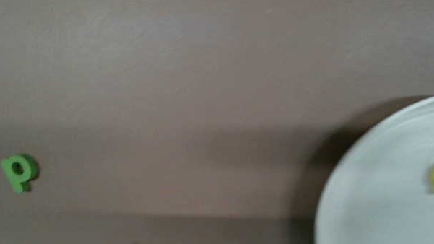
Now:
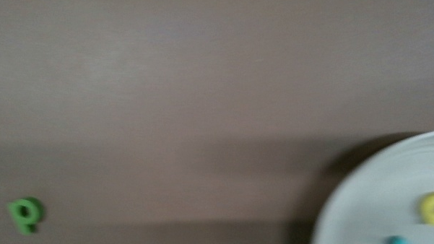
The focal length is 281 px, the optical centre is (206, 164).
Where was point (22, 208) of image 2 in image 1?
[16, 165]
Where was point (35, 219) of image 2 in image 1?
[29, 178]
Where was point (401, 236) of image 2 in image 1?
[407, 207]
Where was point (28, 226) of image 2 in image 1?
[21, 184]
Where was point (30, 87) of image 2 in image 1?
[24, 34]
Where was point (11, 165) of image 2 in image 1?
[4, 119]
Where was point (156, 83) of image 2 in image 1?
[159, 34]
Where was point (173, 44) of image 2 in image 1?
out of view
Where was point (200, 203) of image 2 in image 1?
[201, 166]
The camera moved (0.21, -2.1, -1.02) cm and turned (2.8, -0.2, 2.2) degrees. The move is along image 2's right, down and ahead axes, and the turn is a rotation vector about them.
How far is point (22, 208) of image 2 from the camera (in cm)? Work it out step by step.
Match in image 1: (16, 165)
Lens distortion: small
Without the rotation = (16, 165) rotated by (-2.8, 0.2, -2.2) degrees = (17, 186)
Shift in y = 186 - 208 = -22 px
Pixels from centre = 186 - 164 = 22 px
Depth = (focal length · move down - pixels from centre · move ahead) / shift = (281 · (-2.1) - 22 · (-1.02)) / (-22) = (-590.1 - (-22.44)) / (-22) = -567.66 / (-22) = 25.8 cm
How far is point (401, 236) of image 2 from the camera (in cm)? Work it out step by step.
Match in image 1: (407, 207)
Lens distortion: small
Without the rotation = (407, 207) rotated by (-2.8, 0.2, -2.2) degrees = (412, 213)
Shift in y = 213 - 236 = -23 px
Pixels from centre = 213 - 164 = 49 px
Depth = (focal length · move down - pixels from centre · move ahead) / shift = (281 · (-2.1) - 49 · (-1.02)) / (-23) = (-590.1 - (-49.98)) / (-23) = -540.12 / (-23) = 23.5 cm
